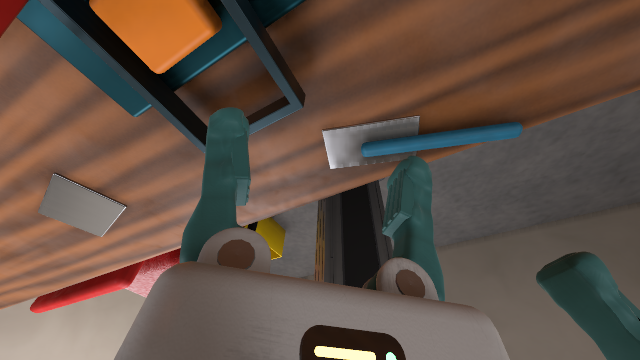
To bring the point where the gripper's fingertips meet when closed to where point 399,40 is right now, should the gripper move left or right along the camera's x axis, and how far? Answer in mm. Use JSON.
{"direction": "right", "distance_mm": 56}

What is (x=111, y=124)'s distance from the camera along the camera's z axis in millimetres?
238

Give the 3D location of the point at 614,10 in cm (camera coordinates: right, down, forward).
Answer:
(19.6, -11.3, 16.3)

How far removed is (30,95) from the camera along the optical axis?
8.64 inches

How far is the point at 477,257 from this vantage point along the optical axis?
1.78 m

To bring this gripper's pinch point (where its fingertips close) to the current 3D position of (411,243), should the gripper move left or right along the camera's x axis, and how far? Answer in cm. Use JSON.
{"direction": "right", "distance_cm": 3.0}

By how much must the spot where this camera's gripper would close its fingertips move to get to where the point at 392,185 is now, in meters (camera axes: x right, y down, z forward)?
(0.034, 0.018, 0.001)

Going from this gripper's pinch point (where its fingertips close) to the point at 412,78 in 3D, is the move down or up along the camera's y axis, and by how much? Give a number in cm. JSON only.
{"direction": "up", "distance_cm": 6.7}

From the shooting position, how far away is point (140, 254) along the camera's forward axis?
415 mm

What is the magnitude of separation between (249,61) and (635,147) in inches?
78.67

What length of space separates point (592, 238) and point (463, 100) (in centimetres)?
211.3

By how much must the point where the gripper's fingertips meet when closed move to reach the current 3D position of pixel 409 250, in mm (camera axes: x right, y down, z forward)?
(29, 39, -38)

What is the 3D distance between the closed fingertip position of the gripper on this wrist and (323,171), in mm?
149

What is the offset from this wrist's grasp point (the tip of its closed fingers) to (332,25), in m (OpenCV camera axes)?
(0.007, -0.095, 0.052)

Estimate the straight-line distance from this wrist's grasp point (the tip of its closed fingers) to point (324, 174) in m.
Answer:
0.15

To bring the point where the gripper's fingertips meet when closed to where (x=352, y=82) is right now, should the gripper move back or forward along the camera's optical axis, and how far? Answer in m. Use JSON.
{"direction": "forward", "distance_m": 0.080}

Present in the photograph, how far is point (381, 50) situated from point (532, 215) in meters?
2.06

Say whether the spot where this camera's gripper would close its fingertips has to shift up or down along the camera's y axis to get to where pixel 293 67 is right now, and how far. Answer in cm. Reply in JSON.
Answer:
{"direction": "up", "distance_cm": 7.5}

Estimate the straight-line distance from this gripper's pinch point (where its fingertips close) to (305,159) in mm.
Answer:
139

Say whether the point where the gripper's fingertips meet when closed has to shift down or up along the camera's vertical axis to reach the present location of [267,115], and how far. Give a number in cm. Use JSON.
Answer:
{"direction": "up", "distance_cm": 3.6}
